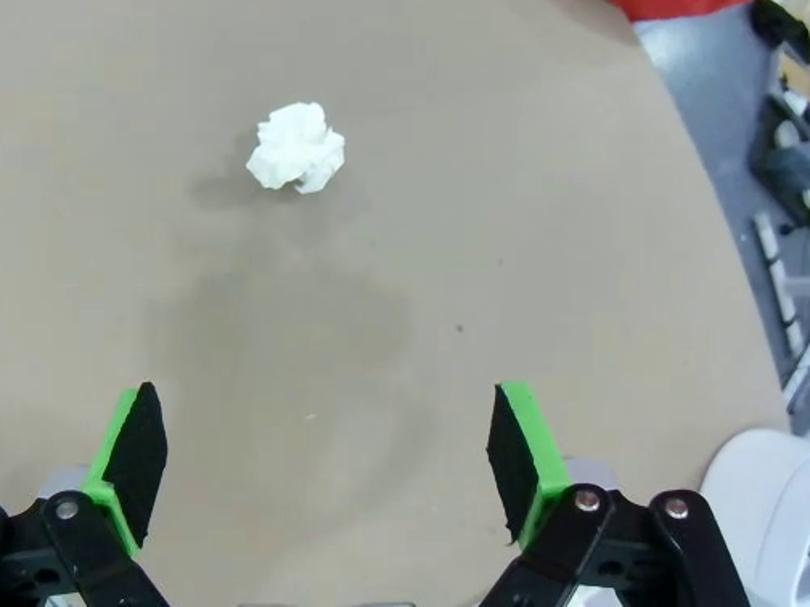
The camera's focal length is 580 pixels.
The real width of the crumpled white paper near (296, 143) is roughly 50 mm.
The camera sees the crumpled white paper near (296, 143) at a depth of 332 mm.
